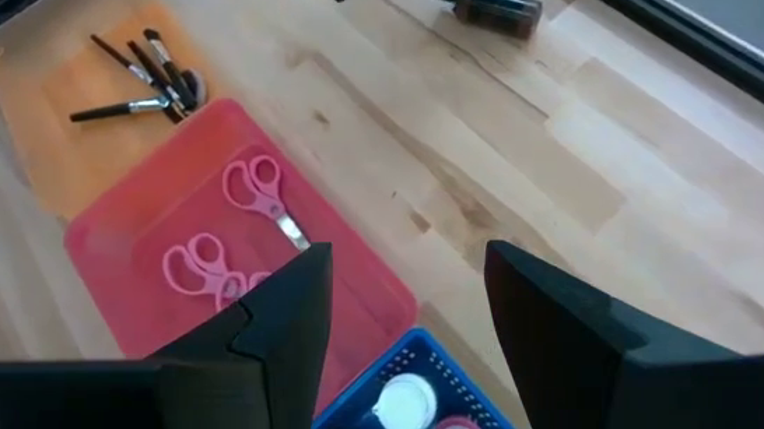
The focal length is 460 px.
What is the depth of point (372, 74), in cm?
45.4
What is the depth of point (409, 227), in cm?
39.3
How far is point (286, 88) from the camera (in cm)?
46.8
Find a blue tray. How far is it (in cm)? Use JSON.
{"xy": [416, 357], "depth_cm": 30.1}
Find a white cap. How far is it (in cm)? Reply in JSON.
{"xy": [403, 408], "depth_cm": 24.5}
